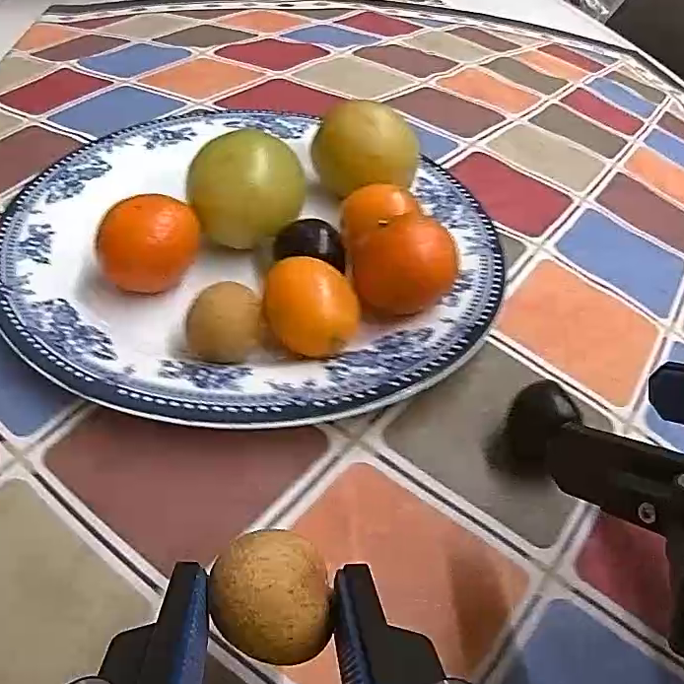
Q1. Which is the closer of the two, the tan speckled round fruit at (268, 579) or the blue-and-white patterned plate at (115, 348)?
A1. It's the tan speckled round fruit.

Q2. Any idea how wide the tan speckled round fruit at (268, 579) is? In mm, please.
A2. About 22 mm across.

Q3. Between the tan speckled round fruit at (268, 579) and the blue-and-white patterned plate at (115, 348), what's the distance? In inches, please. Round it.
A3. Looks like 5 in.

